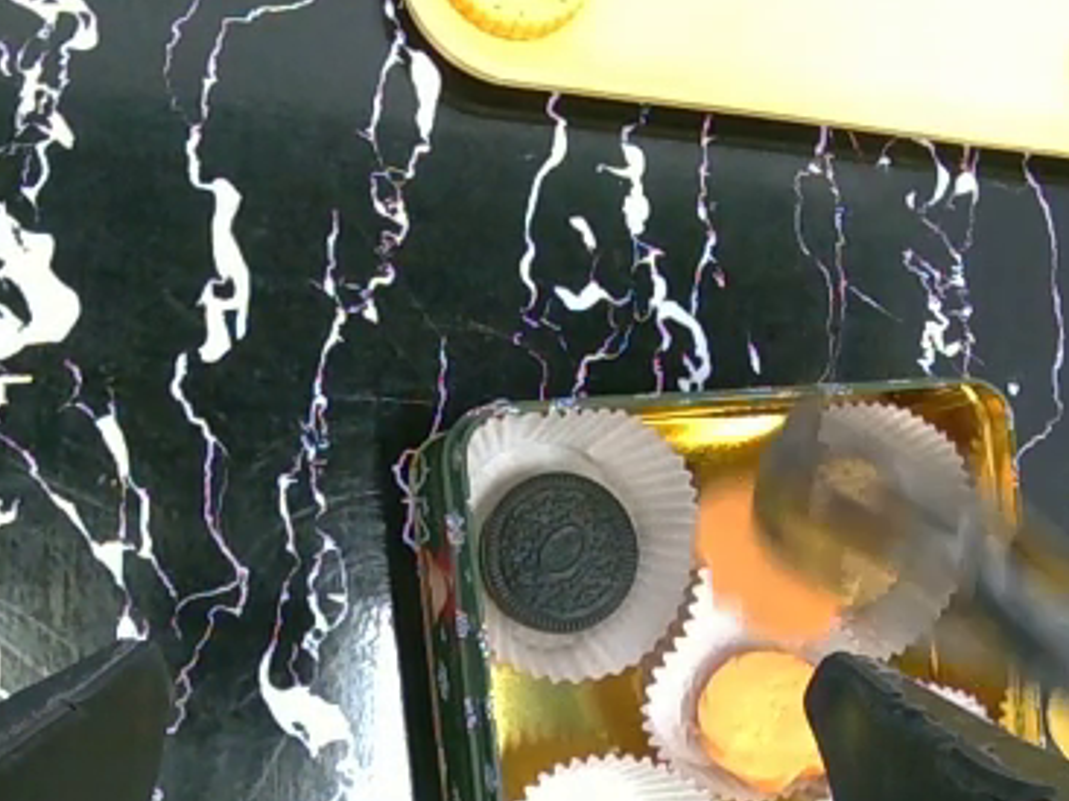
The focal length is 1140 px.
Measured from the gold tin near (518,714), is the black cookie up or down in the camera frame?
[a] up [b] down
[a] up

If the fingers spread to 0.97 in, is the black cookie narrow enough for them?
[a] Yes [b] No
[b] No

